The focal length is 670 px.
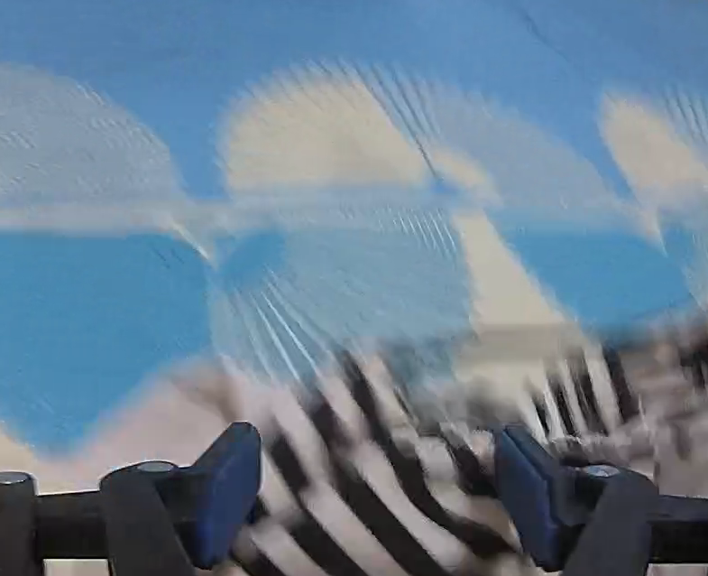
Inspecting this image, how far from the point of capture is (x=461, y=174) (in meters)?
0.42

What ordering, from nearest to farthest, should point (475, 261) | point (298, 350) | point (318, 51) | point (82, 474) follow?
point (82, 474), point (298, 350), point (475, 261), point (318, 51)

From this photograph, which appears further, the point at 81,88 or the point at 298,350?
the point at 81,88

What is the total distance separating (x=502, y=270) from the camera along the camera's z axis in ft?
1.20

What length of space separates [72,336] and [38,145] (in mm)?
137

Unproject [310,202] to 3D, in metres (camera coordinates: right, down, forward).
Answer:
(-0.024, -0.046, 0.365)

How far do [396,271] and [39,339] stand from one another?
0.17m

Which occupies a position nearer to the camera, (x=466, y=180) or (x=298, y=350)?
(x=298, y=350)

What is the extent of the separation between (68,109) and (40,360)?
0.18 m

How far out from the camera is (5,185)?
0.31 m

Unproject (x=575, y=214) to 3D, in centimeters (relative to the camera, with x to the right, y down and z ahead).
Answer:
(14.5, -4.8, 42.6)

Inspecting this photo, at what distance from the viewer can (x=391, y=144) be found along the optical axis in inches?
16.85

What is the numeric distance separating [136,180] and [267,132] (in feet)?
0.31

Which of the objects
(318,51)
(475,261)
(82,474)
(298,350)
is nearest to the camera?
(82,474)

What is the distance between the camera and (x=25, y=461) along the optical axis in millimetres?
219

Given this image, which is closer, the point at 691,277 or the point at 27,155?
the point at 27,155

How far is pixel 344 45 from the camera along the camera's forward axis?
1.697ft

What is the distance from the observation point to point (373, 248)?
0.35 metres

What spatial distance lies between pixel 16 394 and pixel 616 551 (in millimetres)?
229

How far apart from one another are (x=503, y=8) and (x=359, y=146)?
0.37m

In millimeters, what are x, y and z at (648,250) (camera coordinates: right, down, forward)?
(195, -24, 420)

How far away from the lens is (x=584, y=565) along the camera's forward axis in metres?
0.07

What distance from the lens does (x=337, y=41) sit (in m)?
0.52
